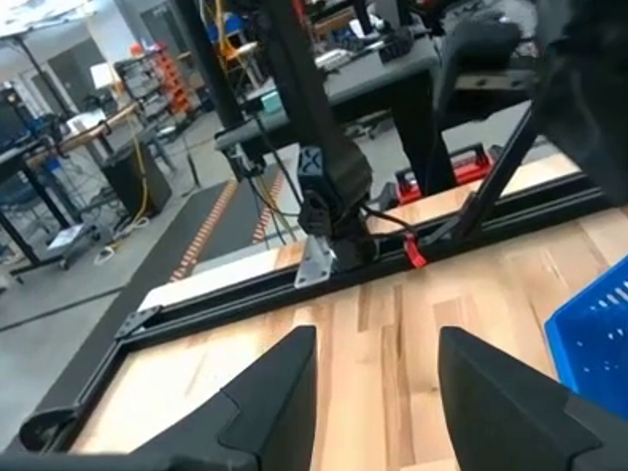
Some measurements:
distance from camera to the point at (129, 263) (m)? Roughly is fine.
3.92 m

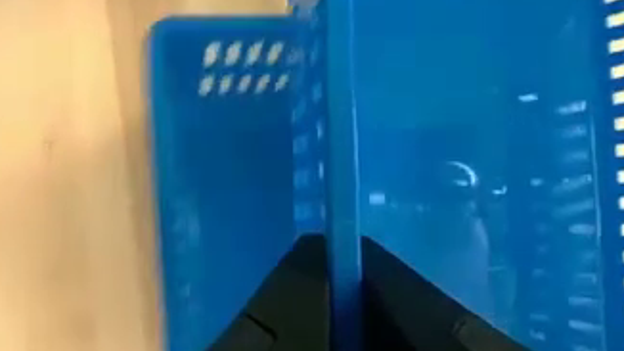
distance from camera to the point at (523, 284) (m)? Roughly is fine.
0.18 m

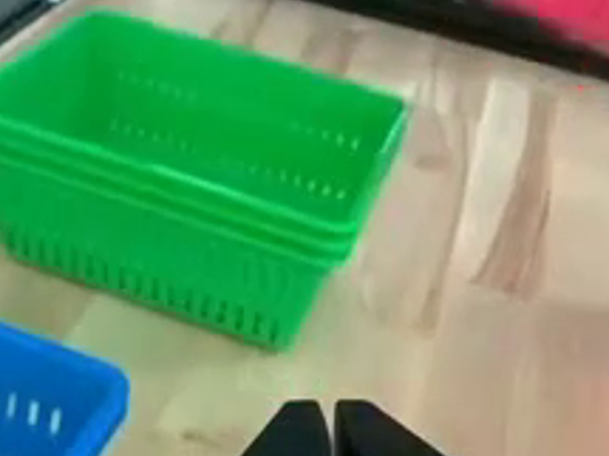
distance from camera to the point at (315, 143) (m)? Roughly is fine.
0.41 m

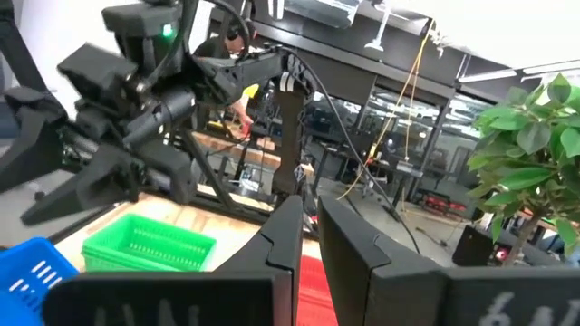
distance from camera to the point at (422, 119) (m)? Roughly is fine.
3.85 m

